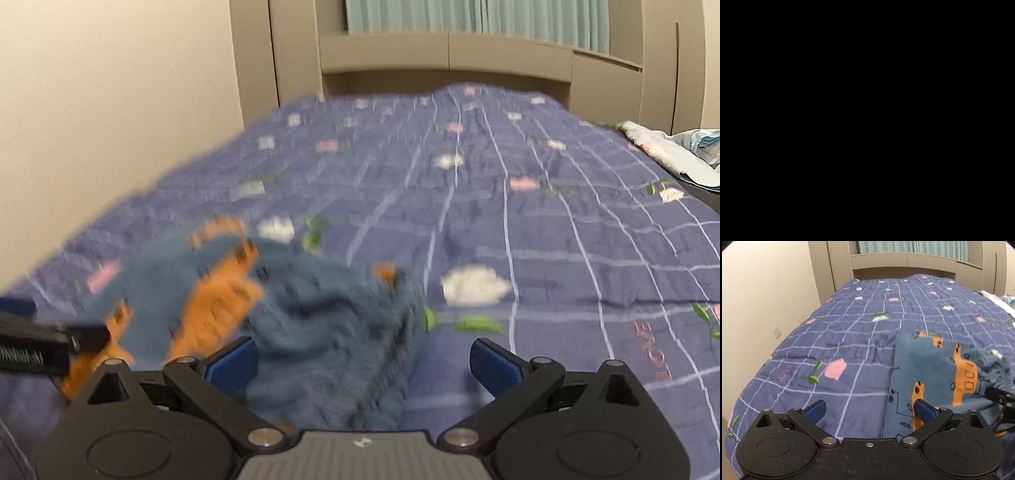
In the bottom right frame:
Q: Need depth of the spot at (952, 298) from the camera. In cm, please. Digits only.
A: 49.8
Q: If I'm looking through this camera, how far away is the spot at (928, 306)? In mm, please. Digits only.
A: 445
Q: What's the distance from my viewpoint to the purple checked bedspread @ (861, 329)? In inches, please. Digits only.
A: 13.4
